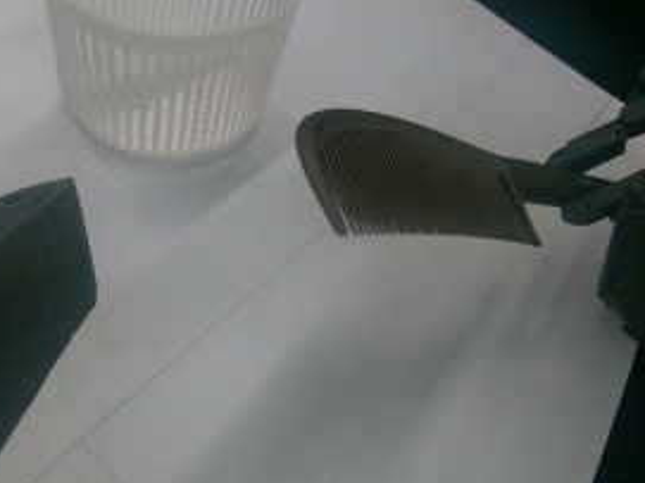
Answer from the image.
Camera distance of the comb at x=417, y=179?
about 17.3 centimeters

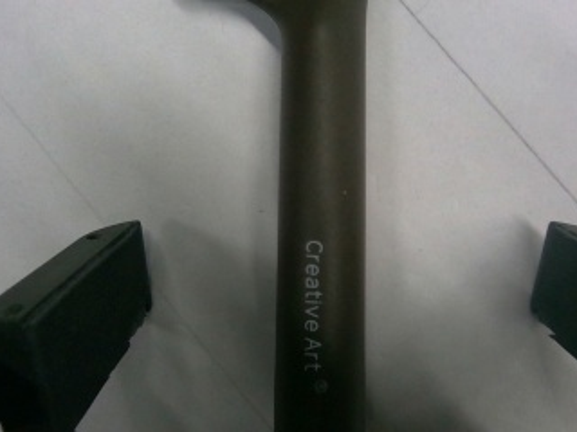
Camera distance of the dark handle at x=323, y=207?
about 7.7 centimeters

